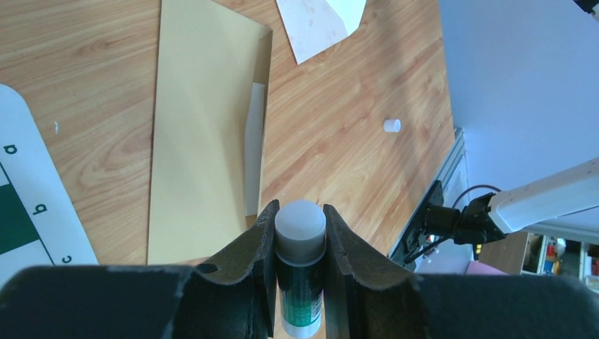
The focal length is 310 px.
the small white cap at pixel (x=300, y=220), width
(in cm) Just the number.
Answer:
1.6
